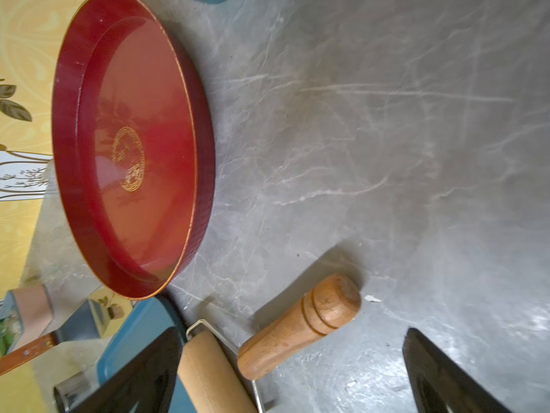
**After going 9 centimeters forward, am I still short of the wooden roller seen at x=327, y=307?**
No.

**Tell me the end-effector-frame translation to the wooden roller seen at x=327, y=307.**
The gripper should go 2.4 centimeters to the right, 2.9 centimeters down and 4.2 centimeters forward.

